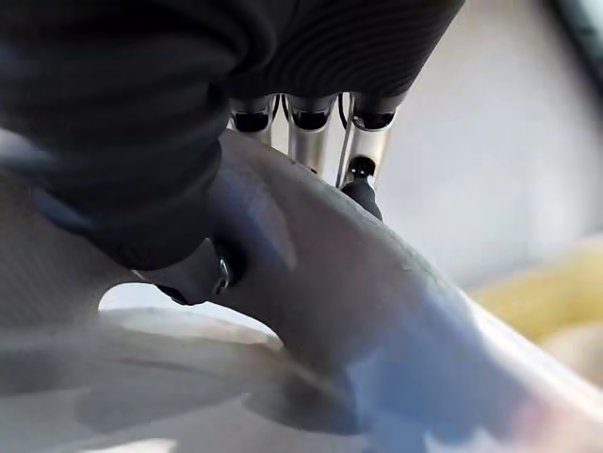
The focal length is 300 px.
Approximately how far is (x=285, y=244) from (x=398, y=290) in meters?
0.039

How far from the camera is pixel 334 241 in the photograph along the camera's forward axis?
0.097 m

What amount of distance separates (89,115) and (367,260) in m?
0.079

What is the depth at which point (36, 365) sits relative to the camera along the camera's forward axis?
9.8cm

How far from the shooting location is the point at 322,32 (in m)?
0.062

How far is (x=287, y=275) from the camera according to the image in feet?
0.343

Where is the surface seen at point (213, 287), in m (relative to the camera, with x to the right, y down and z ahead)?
(-0.026, 0.017, 0.106)

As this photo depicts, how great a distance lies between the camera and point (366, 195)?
0.412 feet

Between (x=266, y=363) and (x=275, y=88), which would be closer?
(x=275, y=88)

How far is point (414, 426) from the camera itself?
0.099m

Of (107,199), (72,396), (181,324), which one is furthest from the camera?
(181,324)

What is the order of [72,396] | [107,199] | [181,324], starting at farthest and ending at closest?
[181,324] > [72,396] > [107,199]

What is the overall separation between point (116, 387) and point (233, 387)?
40mm

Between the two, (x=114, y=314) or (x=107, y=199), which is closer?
(x=107, y=199)

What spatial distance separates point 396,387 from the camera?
9.9cm

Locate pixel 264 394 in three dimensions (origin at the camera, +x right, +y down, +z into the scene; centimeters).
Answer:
(-0.9, 5.9, 11.4)

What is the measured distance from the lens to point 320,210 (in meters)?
0.096

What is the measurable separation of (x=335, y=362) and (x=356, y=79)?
90 millimetres

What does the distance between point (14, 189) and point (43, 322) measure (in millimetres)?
45

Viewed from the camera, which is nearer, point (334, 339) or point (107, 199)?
point (107, 199)

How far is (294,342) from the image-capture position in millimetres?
115

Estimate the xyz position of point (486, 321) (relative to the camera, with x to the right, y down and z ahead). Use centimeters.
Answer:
(6.3, 2.5, 9.4)

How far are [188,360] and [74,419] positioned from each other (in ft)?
0.129
